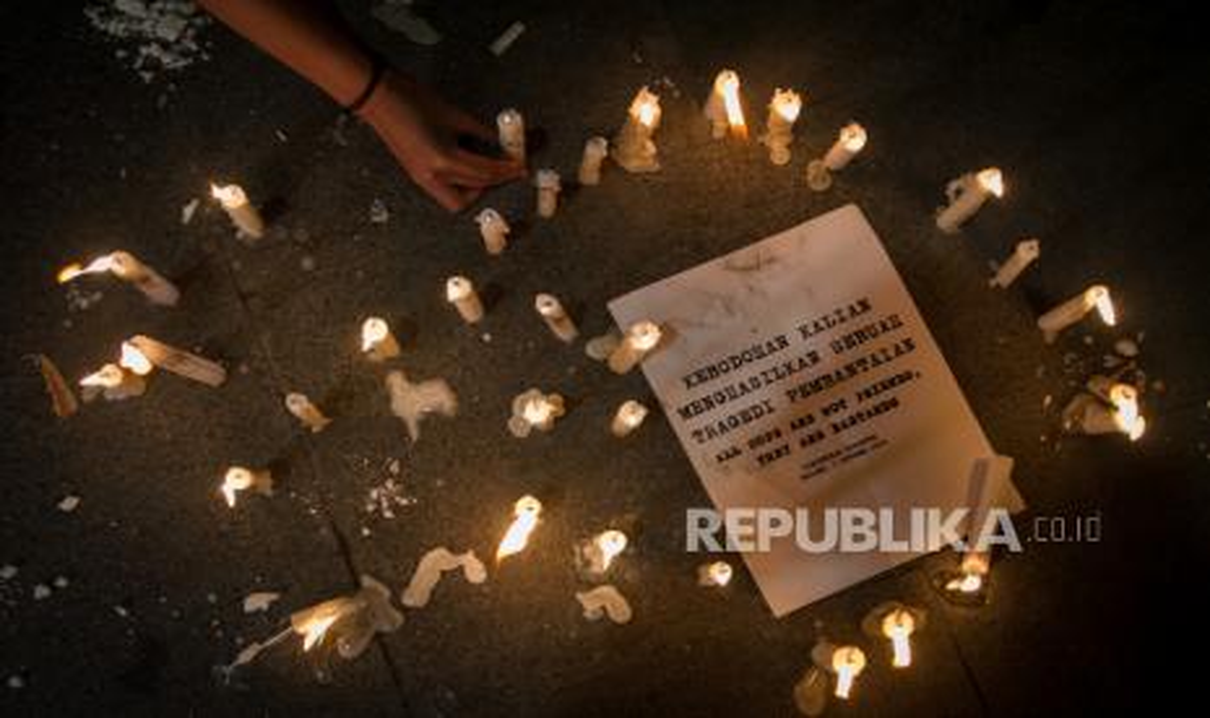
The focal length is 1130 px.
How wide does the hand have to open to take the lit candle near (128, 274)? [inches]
0.8
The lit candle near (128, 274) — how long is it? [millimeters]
92
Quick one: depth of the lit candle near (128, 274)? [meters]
0.888
